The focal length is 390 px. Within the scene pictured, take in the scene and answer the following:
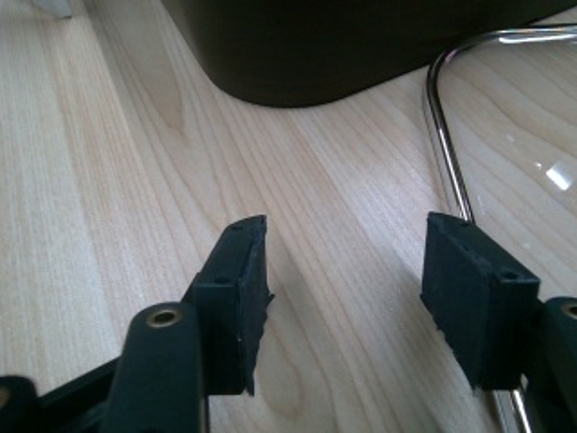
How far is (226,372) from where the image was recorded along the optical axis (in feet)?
0.23

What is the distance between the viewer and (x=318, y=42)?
127 millimetres

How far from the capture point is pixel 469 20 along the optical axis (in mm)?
144

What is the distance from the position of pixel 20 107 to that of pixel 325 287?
14.3cm

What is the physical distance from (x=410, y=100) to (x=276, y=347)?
10.2 cm

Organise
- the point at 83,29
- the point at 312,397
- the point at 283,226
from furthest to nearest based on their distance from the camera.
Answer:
the point at 83,29
the point at 283,226
the point at 312,397

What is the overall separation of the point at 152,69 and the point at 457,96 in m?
0.12

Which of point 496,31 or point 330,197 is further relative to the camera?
point 496,31

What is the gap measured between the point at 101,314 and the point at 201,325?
0.06 metres

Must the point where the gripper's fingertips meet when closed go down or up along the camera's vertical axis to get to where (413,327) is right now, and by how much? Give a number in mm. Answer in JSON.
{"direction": "down", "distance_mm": 23}

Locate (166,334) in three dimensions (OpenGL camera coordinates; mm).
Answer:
(-18, -18, -60)

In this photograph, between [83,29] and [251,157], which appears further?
[83,29]

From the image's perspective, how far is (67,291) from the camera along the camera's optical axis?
116mm

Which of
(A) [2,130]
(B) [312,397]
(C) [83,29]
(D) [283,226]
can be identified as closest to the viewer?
(B) [312,397]

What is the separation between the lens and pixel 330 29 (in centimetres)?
12.4

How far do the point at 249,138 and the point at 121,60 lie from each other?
0.252 ft

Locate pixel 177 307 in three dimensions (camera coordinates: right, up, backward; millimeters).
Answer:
(-18, -15, -66)

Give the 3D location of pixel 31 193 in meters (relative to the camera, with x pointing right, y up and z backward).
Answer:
(-0.086, 0.008, -0.137)

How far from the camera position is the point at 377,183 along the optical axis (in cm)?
12.7

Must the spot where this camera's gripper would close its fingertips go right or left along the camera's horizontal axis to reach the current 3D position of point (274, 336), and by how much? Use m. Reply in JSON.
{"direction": "left", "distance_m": 0.019}

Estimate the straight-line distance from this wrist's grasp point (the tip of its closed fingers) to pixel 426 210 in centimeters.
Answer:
2.9

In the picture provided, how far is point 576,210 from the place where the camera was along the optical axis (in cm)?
11.4

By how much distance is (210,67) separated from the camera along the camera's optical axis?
152 mm

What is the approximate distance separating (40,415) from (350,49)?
126 mm

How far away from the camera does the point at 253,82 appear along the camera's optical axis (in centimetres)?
14.1

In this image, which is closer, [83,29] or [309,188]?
[309,188]

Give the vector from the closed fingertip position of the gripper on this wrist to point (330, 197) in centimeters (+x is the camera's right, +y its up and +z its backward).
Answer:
(-0.2, 1.3, -1.4)
